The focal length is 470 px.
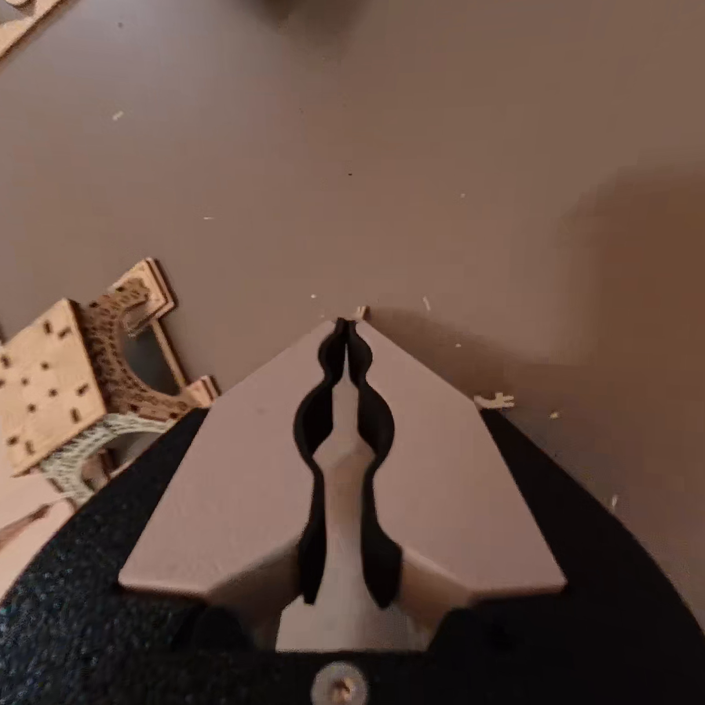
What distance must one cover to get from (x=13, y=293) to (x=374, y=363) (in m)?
0.21

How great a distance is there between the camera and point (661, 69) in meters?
0.14

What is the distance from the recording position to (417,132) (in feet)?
0.55

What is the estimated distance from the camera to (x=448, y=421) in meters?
0.09

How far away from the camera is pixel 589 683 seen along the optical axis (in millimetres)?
53

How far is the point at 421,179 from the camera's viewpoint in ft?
0.54

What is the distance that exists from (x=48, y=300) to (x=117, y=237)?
0.157 feet

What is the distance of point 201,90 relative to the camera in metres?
0.20

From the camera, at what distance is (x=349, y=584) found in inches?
6.07

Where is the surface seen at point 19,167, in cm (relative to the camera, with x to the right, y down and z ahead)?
(-16.9, -9.3, 23.7)

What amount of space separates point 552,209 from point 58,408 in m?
0.17

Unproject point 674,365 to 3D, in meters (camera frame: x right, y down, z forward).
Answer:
(0.090, 0.004, 0.132)

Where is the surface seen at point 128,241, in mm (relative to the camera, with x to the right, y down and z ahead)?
(-99, -49, 207)

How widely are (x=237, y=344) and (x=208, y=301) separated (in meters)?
0.02

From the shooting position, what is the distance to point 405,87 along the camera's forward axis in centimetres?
17.2

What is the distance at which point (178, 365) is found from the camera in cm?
18.9
